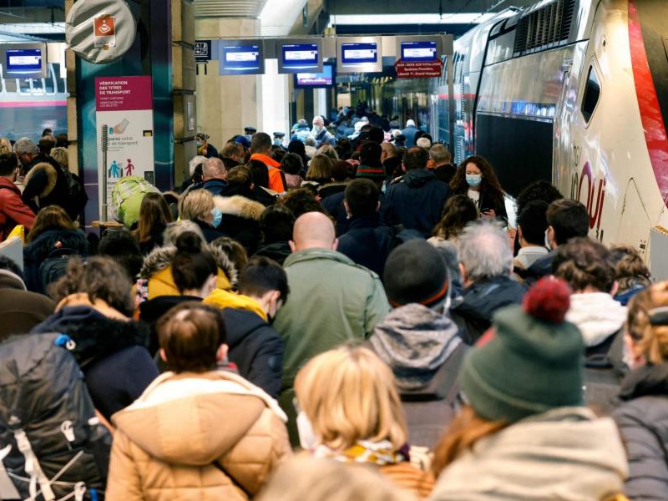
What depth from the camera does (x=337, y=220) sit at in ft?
33.3

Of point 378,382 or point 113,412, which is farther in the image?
point 113,412

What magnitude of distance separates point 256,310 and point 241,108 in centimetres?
2686

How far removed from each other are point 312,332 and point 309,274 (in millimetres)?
305

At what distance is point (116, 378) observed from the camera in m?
4.67

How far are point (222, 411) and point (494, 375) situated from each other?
131 centimetres

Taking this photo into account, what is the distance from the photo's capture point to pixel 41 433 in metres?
4.33

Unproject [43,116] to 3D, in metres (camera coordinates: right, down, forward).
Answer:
(-9.51, -4.38, 39.48)

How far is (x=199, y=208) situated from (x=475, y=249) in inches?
129

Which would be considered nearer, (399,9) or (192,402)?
(192,402)

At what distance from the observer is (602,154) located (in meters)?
10.6

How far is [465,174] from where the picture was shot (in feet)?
35.2

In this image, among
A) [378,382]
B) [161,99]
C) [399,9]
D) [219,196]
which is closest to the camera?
[378,382]

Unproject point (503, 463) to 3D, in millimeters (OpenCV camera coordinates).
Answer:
(351, 439, 2486)

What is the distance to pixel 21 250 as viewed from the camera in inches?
280

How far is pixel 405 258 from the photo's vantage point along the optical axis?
472 centimetres

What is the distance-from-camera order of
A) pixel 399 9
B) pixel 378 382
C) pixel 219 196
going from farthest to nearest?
pixel 399 9
pixel 219 196
pixel 378 382

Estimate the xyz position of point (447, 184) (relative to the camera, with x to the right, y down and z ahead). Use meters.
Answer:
(1.03, -0.59, 10.91)

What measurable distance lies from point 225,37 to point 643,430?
27.9 m

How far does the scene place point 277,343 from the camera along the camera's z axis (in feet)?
17.1

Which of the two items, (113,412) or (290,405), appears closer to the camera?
(113,412)

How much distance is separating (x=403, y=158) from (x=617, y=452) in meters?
10.5

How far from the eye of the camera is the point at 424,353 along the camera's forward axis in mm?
4138
